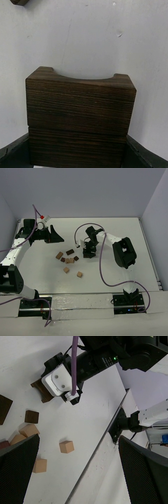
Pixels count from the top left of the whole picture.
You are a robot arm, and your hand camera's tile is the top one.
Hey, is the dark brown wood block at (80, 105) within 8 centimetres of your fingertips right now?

Yes

